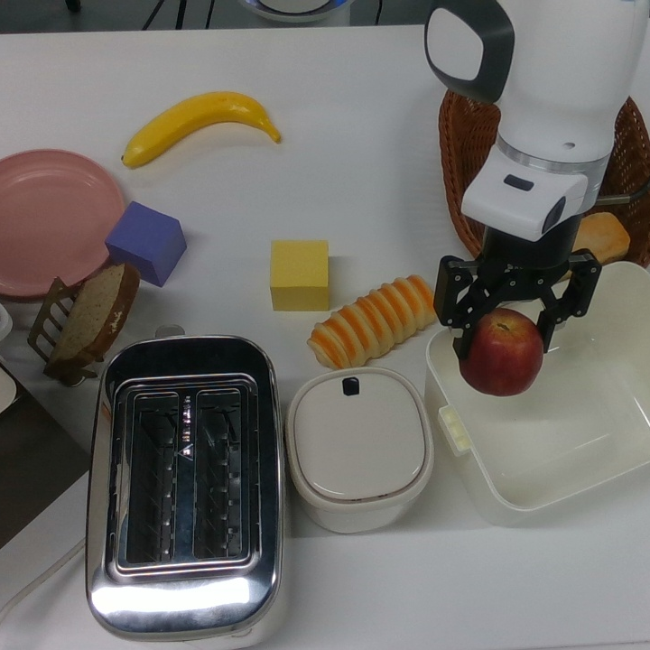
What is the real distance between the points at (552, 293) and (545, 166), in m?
0.15
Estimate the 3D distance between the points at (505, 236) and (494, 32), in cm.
15.8
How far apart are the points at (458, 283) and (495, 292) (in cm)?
3.6
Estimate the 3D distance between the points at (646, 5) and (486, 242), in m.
0.22
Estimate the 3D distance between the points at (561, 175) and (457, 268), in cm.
12.7
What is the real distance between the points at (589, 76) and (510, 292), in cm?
20.5
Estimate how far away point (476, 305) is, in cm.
70.8
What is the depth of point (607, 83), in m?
0.55
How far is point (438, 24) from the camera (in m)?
0.62
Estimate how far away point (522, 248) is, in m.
0.65
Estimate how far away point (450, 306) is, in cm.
70.0
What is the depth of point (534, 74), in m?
0.56
